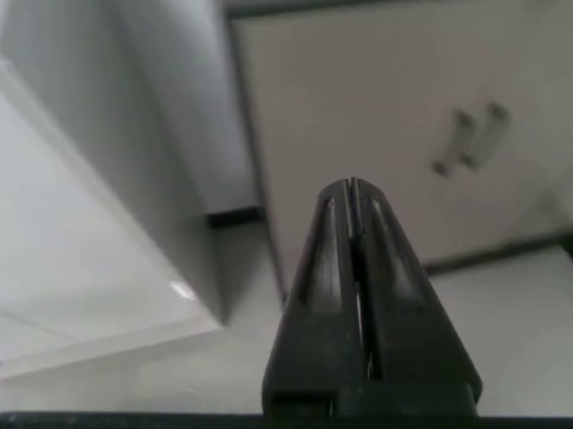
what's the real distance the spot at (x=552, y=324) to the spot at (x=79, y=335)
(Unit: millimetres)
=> 1233 millimetres.
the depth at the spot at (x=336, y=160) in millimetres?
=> 564 millimetres.
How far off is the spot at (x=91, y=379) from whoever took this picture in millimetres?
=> 1016 millimetres.
